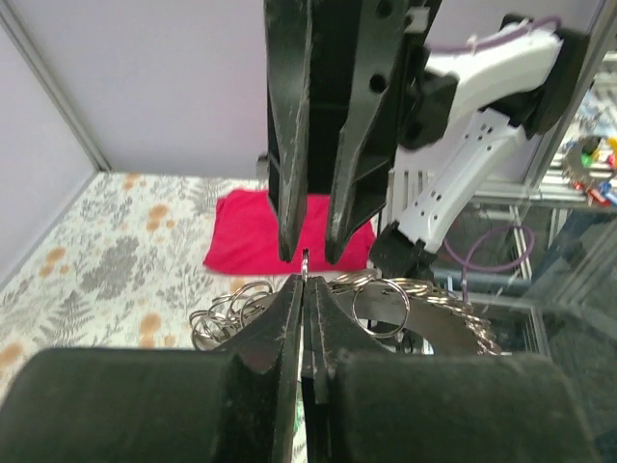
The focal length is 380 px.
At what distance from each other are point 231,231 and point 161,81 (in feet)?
1.142

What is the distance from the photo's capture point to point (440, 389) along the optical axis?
0.103ft

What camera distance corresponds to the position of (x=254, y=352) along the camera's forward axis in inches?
2.91

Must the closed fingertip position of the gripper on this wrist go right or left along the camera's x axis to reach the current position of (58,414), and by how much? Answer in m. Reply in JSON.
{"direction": "left", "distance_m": 0.017}

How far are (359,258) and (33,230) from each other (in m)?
0.708

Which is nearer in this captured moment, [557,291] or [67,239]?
[67,239]

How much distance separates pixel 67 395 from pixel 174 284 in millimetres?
703

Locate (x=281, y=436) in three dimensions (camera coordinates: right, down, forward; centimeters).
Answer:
(-0.5, 3.4, 6.4)

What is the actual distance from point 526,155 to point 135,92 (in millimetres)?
822

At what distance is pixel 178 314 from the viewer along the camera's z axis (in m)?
0.647

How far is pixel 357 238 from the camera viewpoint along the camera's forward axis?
0.694 meters

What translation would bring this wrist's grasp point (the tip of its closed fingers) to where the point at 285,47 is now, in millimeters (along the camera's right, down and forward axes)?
(-7, -103, 17)

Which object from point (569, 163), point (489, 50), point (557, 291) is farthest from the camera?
point (557, 291)

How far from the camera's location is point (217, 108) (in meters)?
0.795

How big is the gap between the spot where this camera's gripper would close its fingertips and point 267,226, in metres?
0.604

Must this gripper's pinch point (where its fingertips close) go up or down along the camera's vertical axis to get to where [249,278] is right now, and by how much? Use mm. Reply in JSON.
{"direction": "down", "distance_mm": 57}

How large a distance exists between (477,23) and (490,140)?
0.263m

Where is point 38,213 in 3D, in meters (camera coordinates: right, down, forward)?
(-0.604, -0.051, 0.820)

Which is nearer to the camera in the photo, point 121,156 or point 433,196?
point 433,196

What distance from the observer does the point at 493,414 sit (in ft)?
0.099

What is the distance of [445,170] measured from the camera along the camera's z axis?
1.660ft

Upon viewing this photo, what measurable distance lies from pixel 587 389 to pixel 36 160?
141.0cm

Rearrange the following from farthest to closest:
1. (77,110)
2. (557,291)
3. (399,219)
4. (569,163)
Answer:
(557,291) > (77,110) > (569,163) > (399,219)

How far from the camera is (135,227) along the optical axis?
80.0 centimetres

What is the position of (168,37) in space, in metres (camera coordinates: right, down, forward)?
(-0.267, -0.374, 0.696)

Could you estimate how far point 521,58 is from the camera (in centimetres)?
37.1

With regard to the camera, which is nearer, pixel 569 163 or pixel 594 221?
pixel 569 163
